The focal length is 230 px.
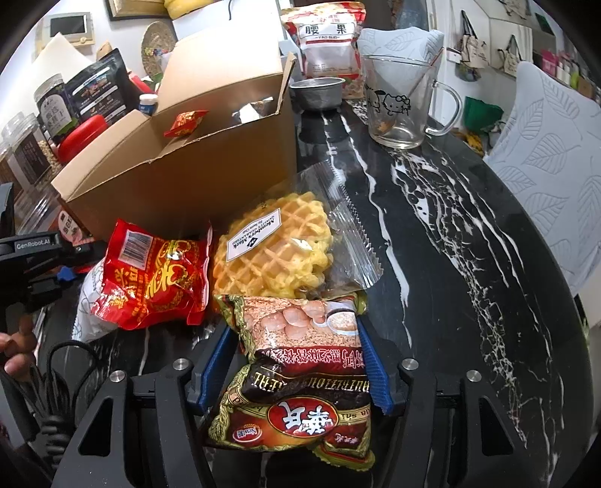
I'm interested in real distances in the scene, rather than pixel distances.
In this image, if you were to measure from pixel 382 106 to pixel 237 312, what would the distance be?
241mm

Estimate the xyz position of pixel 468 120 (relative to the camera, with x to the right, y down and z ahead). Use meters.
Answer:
(1.506, -1.183, 1.329)

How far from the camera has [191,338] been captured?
0.447 feet

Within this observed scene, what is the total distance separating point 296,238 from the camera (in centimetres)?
12.1

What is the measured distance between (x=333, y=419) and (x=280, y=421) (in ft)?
0.067

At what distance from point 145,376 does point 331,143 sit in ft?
0.944

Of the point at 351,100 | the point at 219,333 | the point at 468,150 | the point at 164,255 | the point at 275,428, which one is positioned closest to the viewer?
the point at 275,428

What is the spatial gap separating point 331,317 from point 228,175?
113 mm

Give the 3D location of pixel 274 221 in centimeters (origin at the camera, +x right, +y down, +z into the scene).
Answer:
(-1.2, -2.0, 13.1)

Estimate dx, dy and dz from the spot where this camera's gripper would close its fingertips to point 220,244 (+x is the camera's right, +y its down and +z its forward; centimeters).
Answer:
(-5.2, -4.4, 2.0)

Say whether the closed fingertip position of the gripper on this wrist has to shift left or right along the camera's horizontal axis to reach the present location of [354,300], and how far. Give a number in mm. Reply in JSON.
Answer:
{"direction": "right", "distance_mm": 28}

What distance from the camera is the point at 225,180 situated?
0.150m

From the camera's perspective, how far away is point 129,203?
15.3 cm

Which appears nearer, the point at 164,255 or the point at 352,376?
the point at 352,376

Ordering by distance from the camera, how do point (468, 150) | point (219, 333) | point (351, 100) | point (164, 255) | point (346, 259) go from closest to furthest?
point (219, 333)
point (346, 259)
point (164, 255)
point (468, 150)
point (351, 100)

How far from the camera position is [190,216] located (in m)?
0.173

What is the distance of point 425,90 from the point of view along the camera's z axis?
0.548 ft

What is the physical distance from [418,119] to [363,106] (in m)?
0.196

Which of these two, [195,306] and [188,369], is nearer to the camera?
[188,369]

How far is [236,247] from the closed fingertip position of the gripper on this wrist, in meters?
0.056

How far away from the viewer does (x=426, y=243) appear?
0.150 metres

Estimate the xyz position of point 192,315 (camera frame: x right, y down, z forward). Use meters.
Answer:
(-0.060, 0.034, 0.121)

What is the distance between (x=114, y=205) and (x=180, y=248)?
8.8 cm

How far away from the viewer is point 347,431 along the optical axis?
0.069 meters

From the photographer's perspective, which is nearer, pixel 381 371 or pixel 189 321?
pixel 381 371

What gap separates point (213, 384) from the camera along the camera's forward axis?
2.84 inches

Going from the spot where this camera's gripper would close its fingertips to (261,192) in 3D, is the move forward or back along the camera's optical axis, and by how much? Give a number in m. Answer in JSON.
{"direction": "forward", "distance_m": 0.033}
